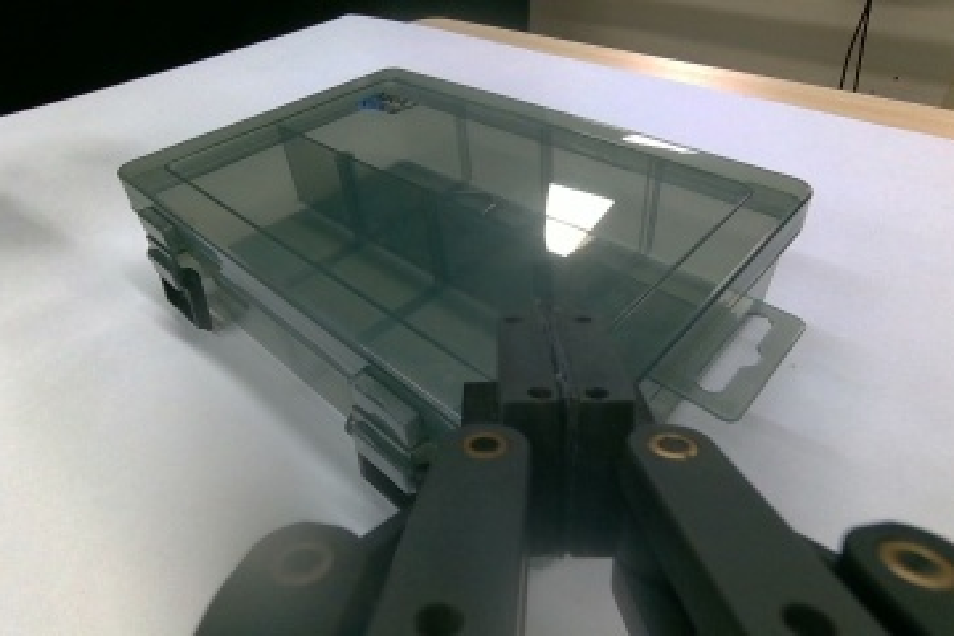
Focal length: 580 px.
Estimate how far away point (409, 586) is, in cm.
4.8
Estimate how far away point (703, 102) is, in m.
0.34
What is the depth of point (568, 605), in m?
0.13
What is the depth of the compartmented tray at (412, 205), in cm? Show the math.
True size: about 20.3 cm
Edges: (196, 324), (809, 189)
Apparent size = sqrt((809 - 196)^2 + (324 - 189)^2) = 628 px
Distance from the camera = focal length * true size / apparent size = 580 * 20.3 / 628 = 18.7 cm
